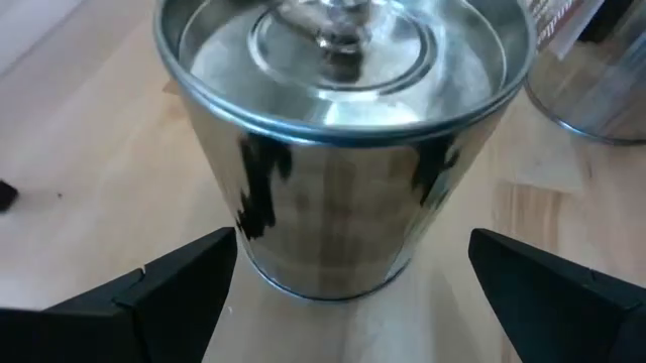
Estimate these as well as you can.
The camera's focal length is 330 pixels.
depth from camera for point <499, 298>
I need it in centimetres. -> about 9.3 centimetres
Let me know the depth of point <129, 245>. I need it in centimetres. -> about 10.7 centimetres
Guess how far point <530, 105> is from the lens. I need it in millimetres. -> about 151 millimetres
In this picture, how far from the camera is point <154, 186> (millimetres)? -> about 124 millimetres
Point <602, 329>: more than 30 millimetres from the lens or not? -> yes
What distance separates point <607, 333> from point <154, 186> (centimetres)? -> about 13.7 centimetres
